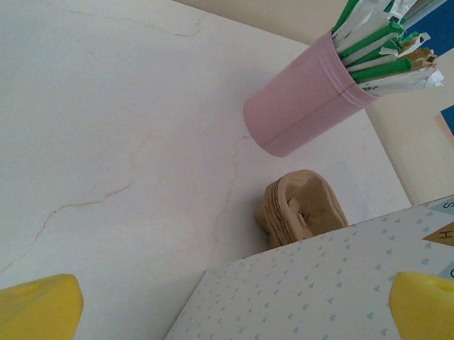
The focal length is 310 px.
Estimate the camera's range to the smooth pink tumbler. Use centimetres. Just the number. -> 37
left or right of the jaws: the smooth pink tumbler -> right
